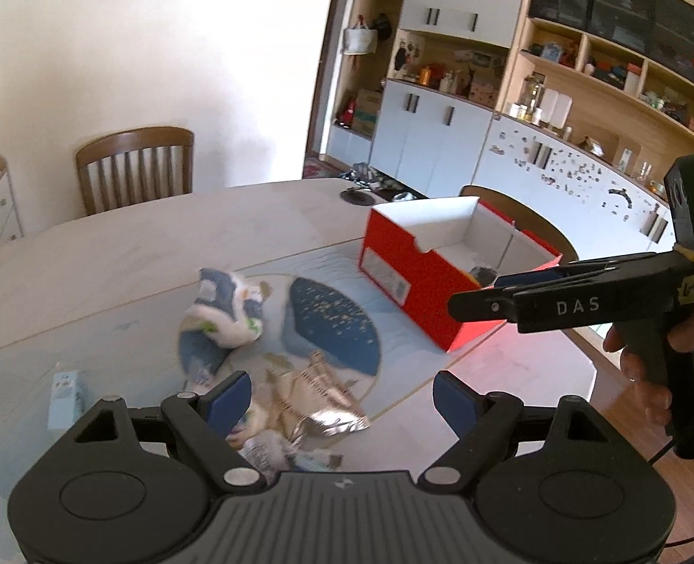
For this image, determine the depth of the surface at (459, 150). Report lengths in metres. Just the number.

2.15

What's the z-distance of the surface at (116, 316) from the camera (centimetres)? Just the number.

37

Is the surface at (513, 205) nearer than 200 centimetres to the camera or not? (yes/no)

Yes.

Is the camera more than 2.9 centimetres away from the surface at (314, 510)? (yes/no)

Yes.

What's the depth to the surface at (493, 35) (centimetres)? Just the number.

163

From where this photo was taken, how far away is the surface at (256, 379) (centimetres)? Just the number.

35

